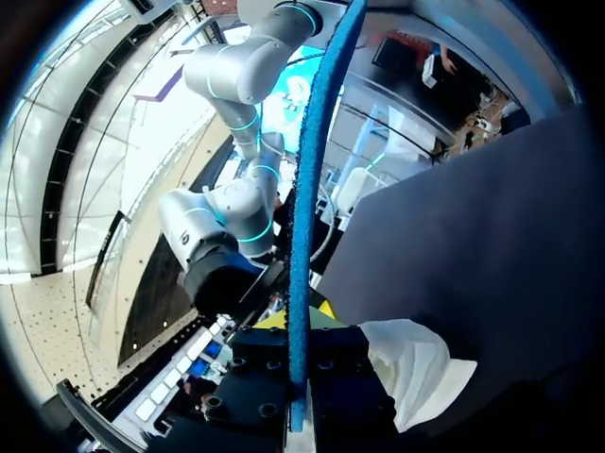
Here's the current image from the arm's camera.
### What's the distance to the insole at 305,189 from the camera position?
0.057 m

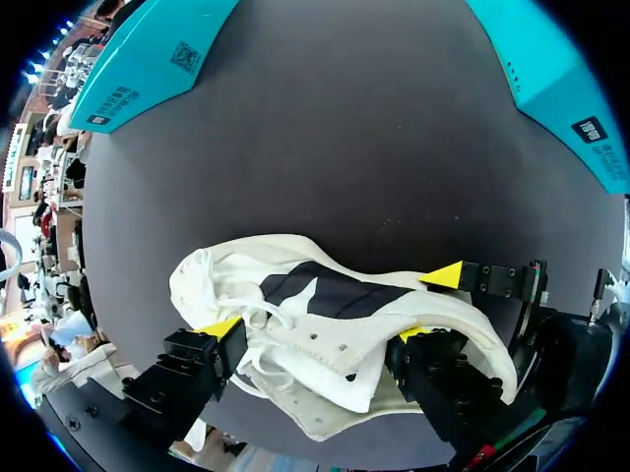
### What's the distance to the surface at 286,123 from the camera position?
0.174 m

